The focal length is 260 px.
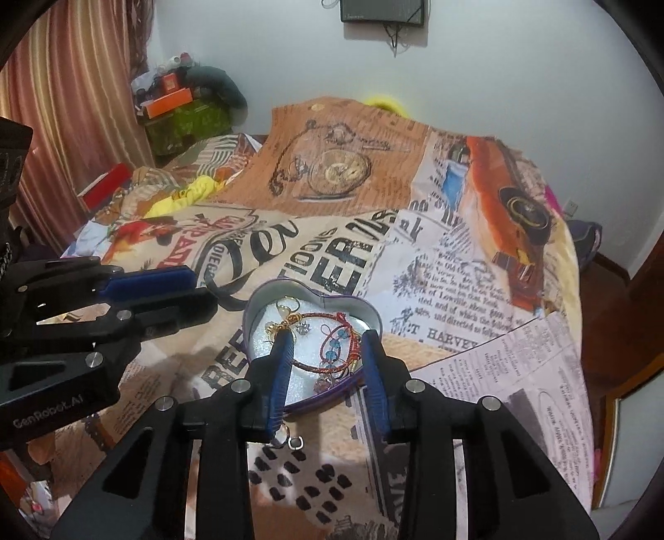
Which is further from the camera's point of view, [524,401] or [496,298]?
[496,298]

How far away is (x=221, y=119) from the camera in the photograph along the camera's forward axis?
138.2cm

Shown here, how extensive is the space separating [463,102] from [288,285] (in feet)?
4.295

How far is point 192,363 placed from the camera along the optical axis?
175 millimetres

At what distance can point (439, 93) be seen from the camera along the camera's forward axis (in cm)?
92.7

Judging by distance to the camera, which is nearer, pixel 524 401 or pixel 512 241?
pixel 524 401

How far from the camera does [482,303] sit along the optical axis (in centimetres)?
20.8

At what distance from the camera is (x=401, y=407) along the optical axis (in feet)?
0.231

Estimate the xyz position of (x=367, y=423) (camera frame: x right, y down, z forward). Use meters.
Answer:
(0.031, 0.102, 0.153)

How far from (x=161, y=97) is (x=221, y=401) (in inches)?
63.70

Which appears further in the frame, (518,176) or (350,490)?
(518,176)

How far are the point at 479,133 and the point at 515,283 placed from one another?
1190 millimetres

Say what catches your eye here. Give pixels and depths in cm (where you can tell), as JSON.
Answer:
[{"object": "small silver ring", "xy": [296, 443]}, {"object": "red cord bracelet", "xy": [332, 353]}, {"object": "heart-shaped tin", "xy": [365, 320], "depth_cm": 18.5}]

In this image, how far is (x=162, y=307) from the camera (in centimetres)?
9.5

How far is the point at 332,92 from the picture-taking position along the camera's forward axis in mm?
1143

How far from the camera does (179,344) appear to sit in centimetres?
19.3

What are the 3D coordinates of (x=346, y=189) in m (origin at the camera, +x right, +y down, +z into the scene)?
(0.043, -0.160, 0.462)

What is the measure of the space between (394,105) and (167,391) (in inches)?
55.96
